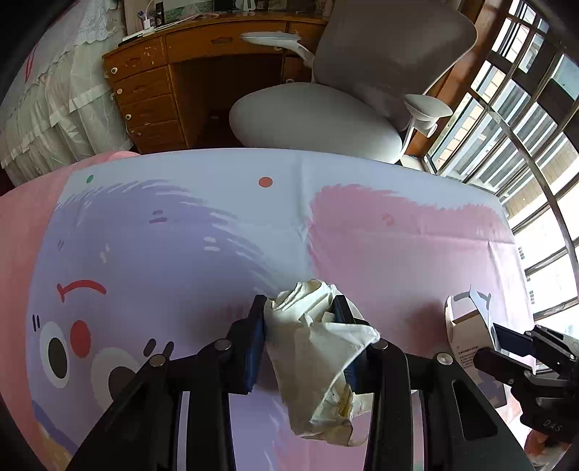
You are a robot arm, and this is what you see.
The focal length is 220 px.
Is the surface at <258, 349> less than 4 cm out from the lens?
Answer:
Nope.
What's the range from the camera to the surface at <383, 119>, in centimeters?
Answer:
58.7
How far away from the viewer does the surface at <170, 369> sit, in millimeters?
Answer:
64
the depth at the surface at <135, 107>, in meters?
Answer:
0.719
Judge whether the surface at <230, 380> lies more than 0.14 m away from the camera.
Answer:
Nope.
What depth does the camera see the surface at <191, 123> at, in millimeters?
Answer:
969
